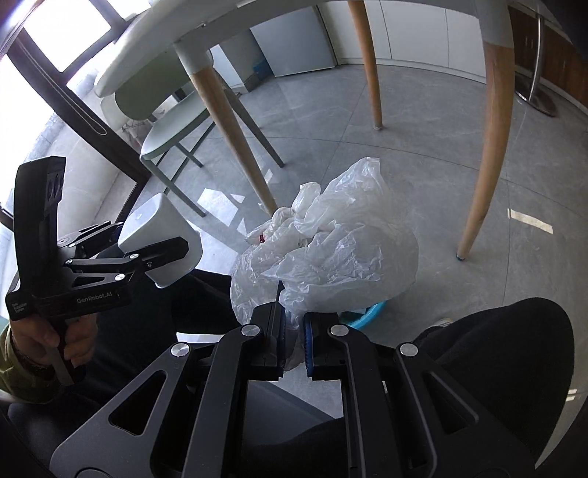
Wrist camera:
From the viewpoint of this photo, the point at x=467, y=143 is 742 mm away.
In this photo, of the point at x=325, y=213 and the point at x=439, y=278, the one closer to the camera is the point at x=325, y=213.
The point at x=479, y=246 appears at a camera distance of 584 mm.
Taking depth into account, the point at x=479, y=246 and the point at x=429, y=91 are 948 mm apart.
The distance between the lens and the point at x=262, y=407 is 214 mm.
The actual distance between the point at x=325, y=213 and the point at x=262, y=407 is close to 250 mm.
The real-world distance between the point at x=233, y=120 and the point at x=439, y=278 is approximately 747 mm.
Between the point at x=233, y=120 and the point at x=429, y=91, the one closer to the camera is the point at x=233, y=120.
